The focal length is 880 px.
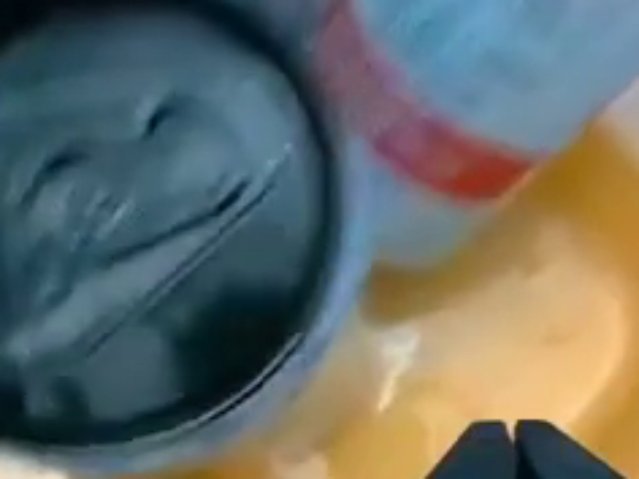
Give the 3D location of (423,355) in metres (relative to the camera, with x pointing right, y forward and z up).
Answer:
(0.030, 0.246, -0.033)

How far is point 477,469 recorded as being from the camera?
84 millimetres

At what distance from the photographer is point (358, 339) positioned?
24.8cm

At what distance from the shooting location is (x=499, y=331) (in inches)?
9.70

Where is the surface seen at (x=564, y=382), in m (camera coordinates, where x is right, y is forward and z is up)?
(0.070, 0.242, -0.041)

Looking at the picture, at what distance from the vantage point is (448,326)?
248 millimetres

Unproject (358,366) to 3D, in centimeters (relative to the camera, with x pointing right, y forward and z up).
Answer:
(1.2, 24.7, -3.6)

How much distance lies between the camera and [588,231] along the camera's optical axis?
25.2cm

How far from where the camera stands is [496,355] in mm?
245

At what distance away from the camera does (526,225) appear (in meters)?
0.25

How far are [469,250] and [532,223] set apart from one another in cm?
2.0

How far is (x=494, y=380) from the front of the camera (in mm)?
243

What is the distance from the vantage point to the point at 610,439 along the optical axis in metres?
0.23
